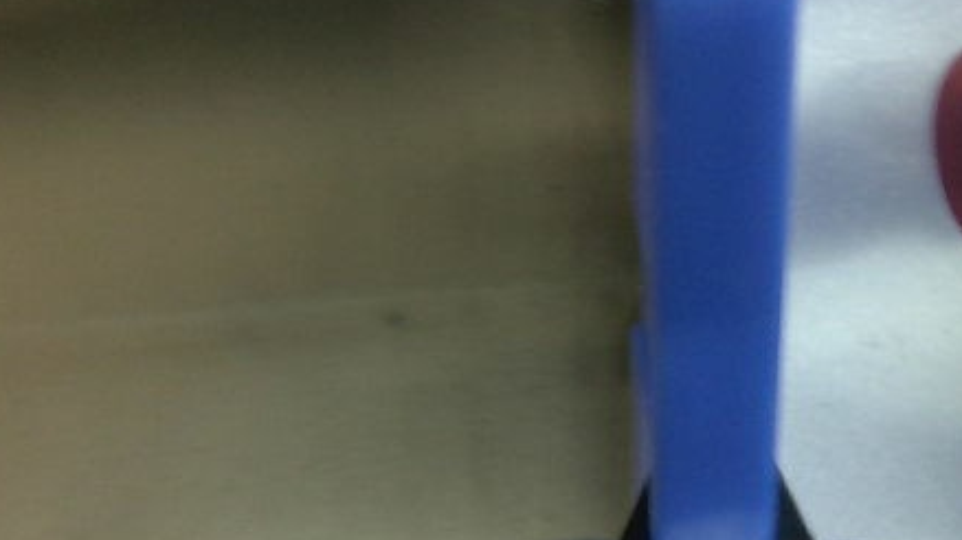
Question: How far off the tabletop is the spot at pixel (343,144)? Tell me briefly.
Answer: It's 0.000 metres up.

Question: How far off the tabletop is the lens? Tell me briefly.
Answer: The camera is at 0.253 metres.

